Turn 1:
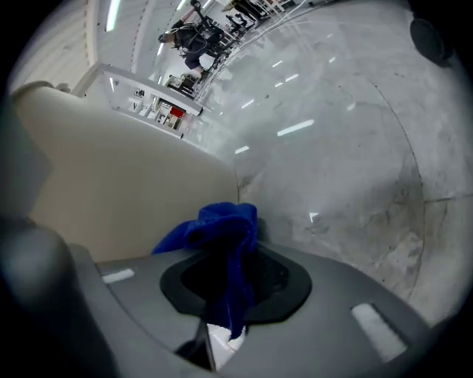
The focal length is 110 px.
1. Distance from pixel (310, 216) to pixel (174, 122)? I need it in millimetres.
5252 millimeters
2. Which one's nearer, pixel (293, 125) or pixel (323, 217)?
Pixel (323, 217) is closer.
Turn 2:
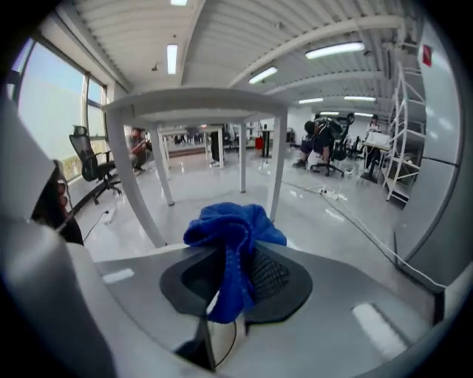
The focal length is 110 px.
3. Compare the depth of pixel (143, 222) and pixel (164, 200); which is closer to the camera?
Should be pixel (143, 222).
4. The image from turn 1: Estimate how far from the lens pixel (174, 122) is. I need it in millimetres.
The camera is 3797 millimeters from pixel (174, 122).
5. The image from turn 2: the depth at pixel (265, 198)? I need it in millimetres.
Approximately 1070 millimeters.
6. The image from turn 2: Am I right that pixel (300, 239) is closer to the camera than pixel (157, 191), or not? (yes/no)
Yes
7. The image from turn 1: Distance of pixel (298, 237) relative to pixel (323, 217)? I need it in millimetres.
I get 31 millimeters.
